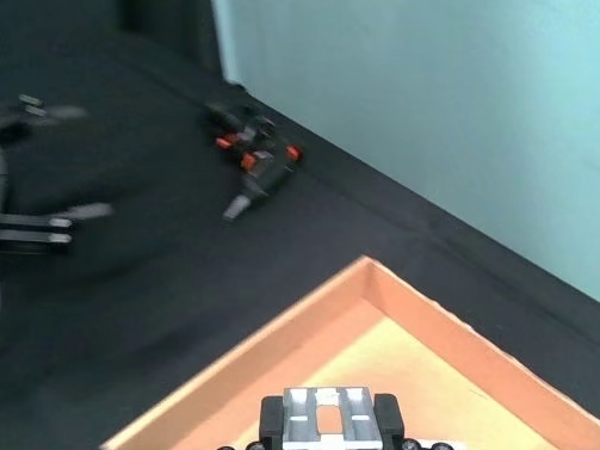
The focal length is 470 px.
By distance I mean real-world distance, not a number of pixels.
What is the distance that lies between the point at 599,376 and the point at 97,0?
2.677ft

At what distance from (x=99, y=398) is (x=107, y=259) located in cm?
12.1

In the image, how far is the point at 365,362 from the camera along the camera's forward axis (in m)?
0.310

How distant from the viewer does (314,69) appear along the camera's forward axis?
885mm

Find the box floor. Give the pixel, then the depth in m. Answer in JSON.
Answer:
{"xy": [391, 361], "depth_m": 0.312}

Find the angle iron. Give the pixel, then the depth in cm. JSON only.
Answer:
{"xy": [327, 441], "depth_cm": 13.6}

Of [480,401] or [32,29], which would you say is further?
[32,29]

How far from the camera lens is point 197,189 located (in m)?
0.438

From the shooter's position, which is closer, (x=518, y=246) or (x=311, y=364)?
(x=311, y=364)

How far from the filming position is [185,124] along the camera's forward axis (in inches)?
20.38

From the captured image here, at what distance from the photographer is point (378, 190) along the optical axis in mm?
448

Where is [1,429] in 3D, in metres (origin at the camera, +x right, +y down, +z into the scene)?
(-0.176, 0.120, 0.266)

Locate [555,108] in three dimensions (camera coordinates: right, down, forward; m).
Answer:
(0.314, -0.144, 0.586)

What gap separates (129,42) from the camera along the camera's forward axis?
66.7 centimetres

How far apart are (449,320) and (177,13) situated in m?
0.784

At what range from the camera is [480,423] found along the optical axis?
0.927 feet

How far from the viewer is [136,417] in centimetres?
27.6

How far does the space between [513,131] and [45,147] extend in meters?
0.572

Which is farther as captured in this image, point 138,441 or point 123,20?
point 123,20
